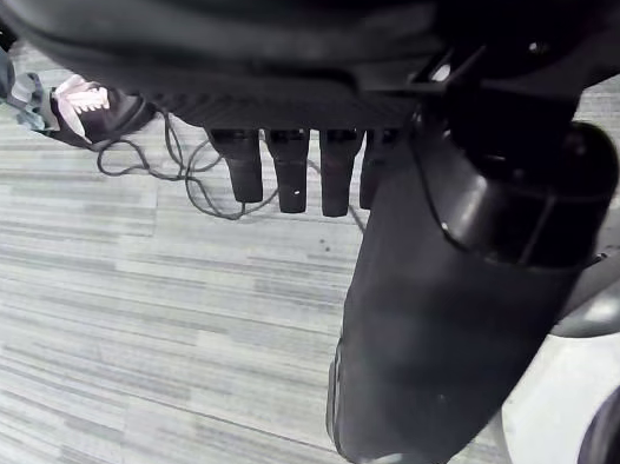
> what depth is the point at <288, 366> at
Give it in inches.
The camera is 25.3 in from the point at <288, 366>.
> how far away is the point at <299, 196> from the point at <289, 249>
Give it in inches.
~19.9 in
> Where along the depth axis is the point at <283, 369>, counting from the camera in inches?
The depth is 25.5 in.
> Estimate how far from the lens the point at <198, 144> is. Give it in inches.
Approximately 30.0 in.
> Tell me how far it is between the point at <283, 369> and the point at <288, 366>. Give it in inches.
The distance is about 0.4 in.
> What depth would a depth sensor at the camera report for the point at <299, 196> in inches?
The camera is 6.3 in from the point at <299, 196>.
